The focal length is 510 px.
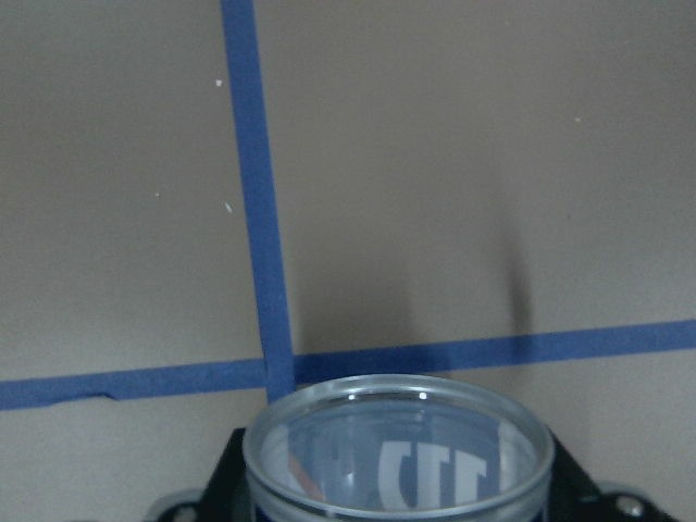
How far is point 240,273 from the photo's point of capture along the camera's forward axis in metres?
0.16

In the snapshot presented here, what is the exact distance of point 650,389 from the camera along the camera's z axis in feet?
0.56

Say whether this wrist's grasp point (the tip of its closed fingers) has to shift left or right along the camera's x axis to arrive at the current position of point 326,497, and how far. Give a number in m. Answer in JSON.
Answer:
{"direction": "left", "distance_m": 0.019}

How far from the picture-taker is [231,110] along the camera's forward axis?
0.16 m

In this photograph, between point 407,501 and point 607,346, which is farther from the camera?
point 607,346

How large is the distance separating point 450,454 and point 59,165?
15.0cm

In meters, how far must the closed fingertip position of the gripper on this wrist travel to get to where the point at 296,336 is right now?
0.04

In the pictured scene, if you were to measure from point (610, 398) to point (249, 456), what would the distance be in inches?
4.77

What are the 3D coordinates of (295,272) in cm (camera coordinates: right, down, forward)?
(-1.8, 0.3, 16.5)

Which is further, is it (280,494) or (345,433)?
(345,433)

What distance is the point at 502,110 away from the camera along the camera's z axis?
16.0cm

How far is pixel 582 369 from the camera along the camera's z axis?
0.17 meters

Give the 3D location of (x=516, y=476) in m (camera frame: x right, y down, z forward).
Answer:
(0.047, 0.060, 0.141)

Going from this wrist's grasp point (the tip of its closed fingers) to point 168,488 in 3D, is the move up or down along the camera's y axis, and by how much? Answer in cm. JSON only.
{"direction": "down", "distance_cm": 1.9}

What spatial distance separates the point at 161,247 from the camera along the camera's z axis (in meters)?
0.16

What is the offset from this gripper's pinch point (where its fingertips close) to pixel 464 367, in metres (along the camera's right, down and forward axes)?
(0.027, -0.023, 0.009)

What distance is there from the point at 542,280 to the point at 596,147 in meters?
0.05

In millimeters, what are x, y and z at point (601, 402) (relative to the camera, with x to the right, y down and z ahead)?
(86, 48, 171)

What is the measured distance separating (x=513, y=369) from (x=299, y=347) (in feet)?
0.24

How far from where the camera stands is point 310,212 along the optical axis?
0.533ft

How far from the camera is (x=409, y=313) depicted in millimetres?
167

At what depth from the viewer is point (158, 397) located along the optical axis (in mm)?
168

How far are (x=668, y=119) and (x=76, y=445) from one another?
0.22 m

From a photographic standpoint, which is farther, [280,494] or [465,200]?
[465,200]

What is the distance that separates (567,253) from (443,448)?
74 millimetres
